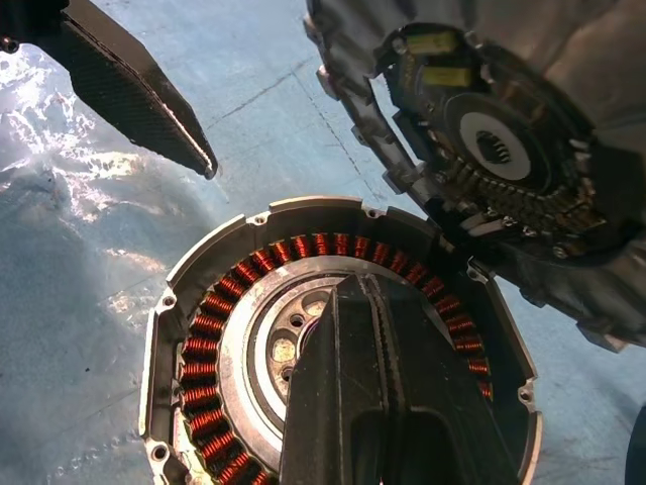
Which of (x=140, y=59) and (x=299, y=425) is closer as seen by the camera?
(x=299, y=425)

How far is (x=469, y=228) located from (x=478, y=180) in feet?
0.064

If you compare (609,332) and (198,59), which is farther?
(198,59)

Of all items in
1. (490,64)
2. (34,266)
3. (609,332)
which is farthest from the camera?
(34,266)

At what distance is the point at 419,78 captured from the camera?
0.071 m

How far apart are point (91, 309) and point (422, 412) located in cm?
11.5

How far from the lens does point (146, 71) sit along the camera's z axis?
0.112 meters

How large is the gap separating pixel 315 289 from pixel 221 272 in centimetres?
2.7

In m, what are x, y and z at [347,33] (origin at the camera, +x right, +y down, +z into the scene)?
(0.005, -0.037, 0.070)

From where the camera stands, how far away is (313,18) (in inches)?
2.83

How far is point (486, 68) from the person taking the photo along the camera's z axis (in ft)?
0.186

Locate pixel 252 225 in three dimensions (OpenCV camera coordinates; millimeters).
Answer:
(-19, -5, 114)

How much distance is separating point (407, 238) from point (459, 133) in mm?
51

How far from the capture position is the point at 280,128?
0.185 meters

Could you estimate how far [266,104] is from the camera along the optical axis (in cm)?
19.3

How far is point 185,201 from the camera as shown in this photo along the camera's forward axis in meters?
0.157

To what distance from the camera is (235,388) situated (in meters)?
0.095

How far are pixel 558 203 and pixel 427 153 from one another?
3.2cm

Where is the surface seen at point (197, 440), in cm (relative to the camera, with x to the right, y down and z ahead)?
(-2.8, 4.4, 8.9)

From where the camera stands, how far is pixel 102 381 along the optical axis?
0.119m

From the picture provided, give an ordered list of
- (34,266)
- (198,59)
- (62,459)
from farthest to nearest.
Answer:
1. (198,59)
2. (34,266)
3. (62,459)

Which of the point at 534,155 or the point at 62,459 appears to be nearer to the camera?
the point at 534,155

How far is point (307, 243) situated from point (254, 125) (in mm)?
88
